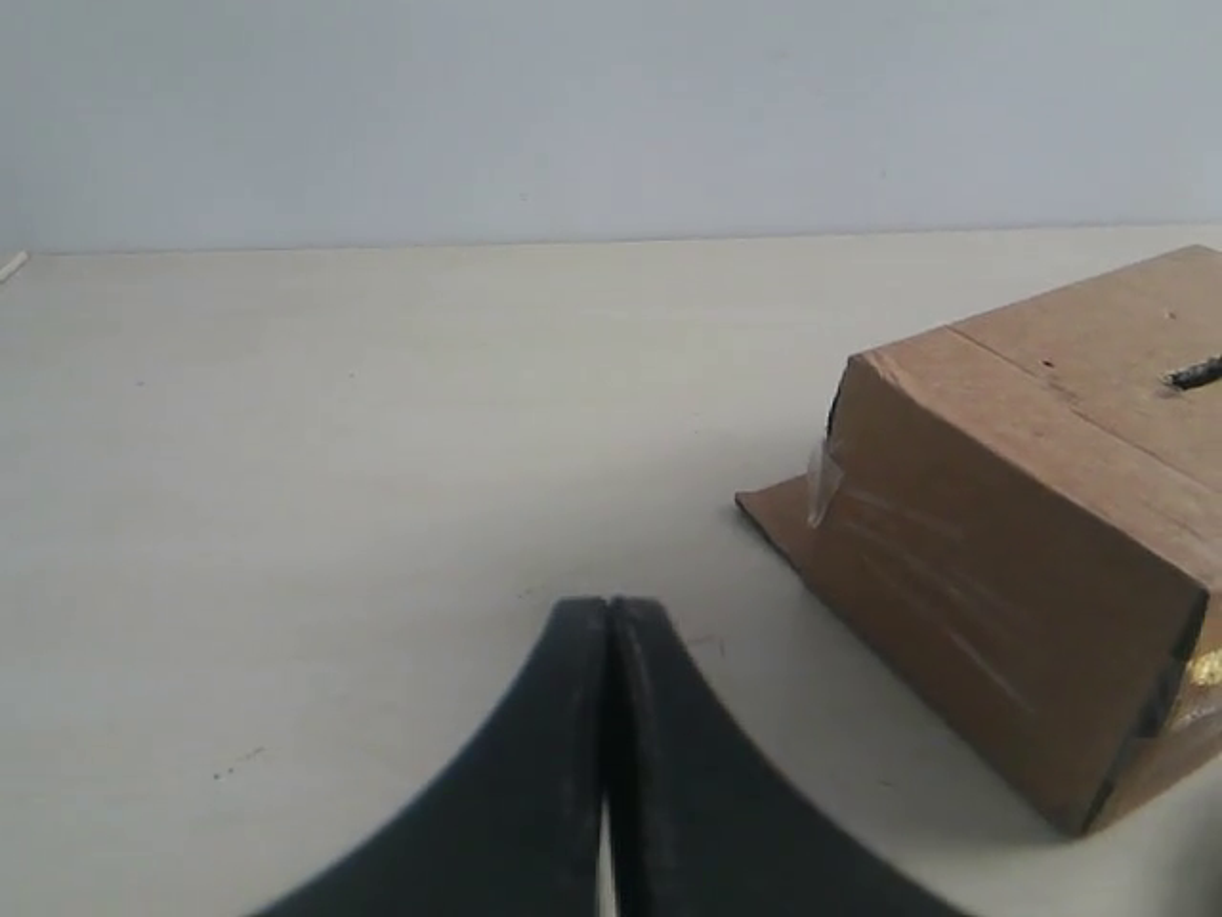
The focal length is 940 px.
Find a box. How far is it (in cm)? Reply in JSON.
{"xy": [1007, 514], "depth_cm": 28.0}
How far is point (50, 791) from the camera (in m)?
0.309
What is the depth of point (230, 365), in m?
0.540
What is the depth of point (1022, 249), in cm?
66.2
